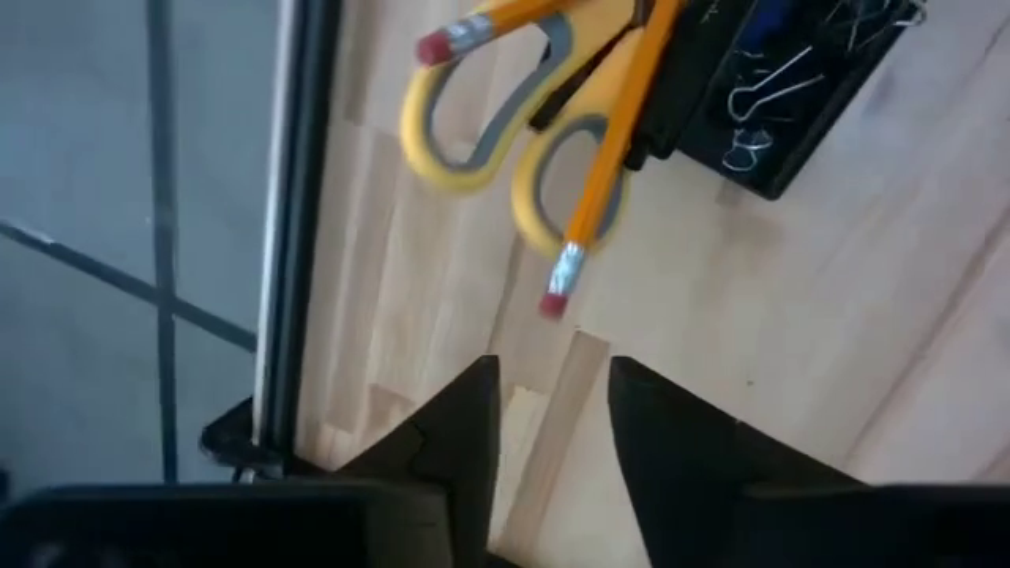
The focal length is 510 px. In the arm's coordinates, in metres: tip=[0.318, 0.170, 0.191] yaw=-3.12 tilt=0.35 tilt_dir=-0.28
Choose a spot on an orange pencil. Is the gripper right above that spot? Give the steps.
Orange pencil: pixel (579, 235)
Spot straight below the gripper: (641, 245)
Gap right in the picture ≈ -0.004 m
Gap up in the picture ≈ 0.024 m
Picture right, in the arm's axes = (cos(yaw), sin(yaw)) = (cos(-3.12), sin(-3.12)) = (-1.000, -0.022)
Picture up, in the arm's axes = (-sin(yaw), cos(yaw)) = (0.022, -1.000)
Move = gap right × picture right + gap up × picture up = -0.004 × (-1.000, -0.022) + 0.024 × (0.022, -1.000) = (0.005, -0.024) m
Target = tip + move = (0.318, 0.170) + (0.005, -0.024) = (0.323, 0.146) m
Distance to move = √(0.005² + (-0.024)²) = 0.025 m
Lined up (within 0.02 m)? 0.025 ≥ 0.02, so no
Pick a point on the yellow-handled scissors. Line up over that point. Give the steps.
Yellow-handled scissors: pixel (570, 30)
Spot straight below the gripper: (641, 245)
Gap right in the picture ≈ -0.014 m
Gap up in the picture ≈ 0.083 m
Picture right, in the arm's axes = (cos(yaw), sin(yaw)) = (cos(-3.12), sin(-3.12)) = (-1.000, -0.022)
Picture up, in the arm's axes = (-sin(yaw), cos(yaw)) = (0.022, -1.000)
Move = gap right × picture right + gap up × picture up = -0.014 × (-1.000, -0.022) + 0.083 × (0.022, -1.000) = (0.016, -0.083) m
Target = tip + move = (0.318, 0.170) + (0.016, -0.083) = (0.334, 0.087) m
Distance to move = √(0.016² + (-0.083)²) = 0.085 m
Lined up before moving (within 0.02 m)? 0.085 ≥ 0.02, so no
